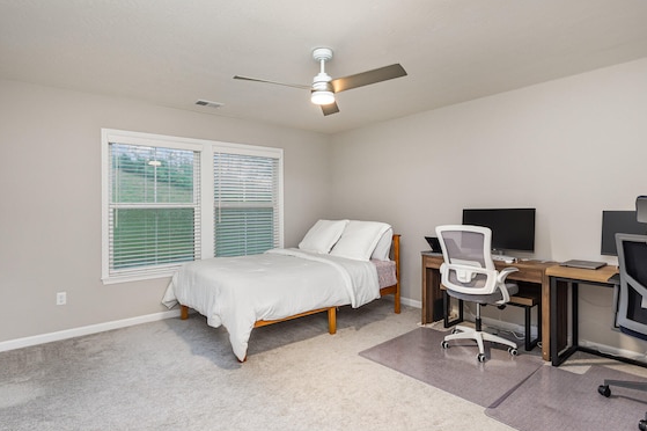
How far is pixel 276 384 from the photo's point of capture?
9.10 feet

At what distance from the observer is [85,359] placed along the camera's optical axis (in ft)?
10.6

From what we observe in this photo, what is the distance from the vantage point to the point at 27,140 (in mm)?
3535

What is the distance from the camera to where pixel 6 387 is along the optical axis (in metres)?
2.72

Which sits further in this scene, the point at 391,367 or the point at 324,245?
the point at 324,245

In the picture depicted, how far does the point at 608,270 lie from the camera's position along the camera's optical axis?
9.74 ft

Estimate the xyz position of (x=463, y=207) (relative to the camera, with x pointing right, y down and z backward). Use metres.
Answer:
(1.57, -0.09, -4.30)

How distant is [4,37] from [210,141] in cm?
225

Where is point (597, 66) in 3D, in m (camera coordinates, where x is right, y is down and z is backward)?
(2.30, -1.25, -3.19)

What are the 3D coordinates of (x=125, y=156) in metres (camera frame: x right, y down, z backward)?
(-2.14, -0.63, -4.12)

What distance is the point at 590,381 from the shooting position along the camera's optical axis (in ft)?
9.04

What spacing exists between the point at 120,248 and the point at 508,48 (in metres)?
4.09

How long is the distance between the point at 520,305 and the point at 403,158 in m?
2.30

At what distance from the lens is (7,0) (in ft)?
6.98

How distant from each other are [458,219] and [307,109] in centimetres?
216

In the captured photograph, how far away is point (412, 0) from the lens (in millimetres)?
2150

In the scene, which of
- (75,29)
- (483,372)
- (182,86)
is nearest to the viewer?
(75,29)

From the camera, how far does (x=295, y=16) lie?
232 centimetres

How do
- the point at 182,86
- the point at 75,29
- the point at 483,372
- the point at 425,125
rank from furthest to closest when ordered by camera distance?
1. the point at 425,125
2. the point at 182,86
3. the point at 483,372
4. the point at 75,29

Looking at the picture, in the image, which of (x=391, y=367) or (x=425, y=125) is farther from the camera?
(x=425, y=125)

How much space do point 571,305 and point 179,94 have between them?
4.22 m

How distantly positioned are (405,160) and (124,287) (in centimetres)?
360
